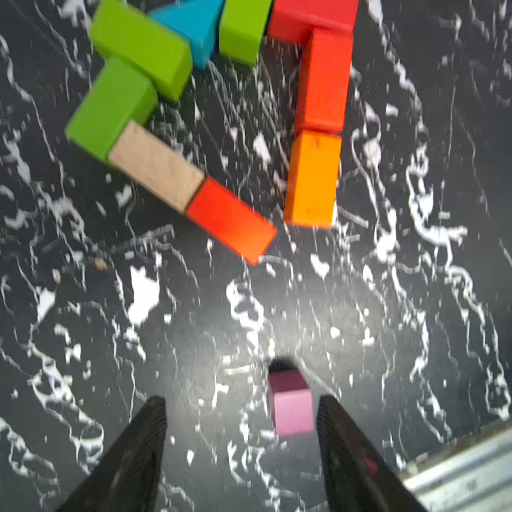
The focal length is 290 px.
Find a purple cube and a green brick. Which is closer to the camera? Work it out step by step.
Purple cube: at (291, 395), depth ≈ 20.8 cm
Green brick: at (126, 34), depth ≈ 18.4 cm
Depths: 18.4 < 20.8
Closer to the camera: green brick
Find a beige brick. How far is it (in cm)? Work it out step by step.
Location: (146, 158)
Edge pixels: (119, 139), (195, 194)
Apparent span = √((195 - 119)² + (194 - 139)²) = 94 px
True span ≈ 5.9 cm
Distance = focal length · true span / apparent span = 290 · 5.9 / 94 = 18.2 cm
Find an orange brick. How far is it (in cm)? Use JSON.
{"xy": [316, 148], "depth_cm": 19.9}
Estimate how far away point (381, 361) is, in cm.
24.5
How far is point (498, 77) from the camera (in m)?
0.238
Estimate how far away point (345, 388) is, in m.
0.243
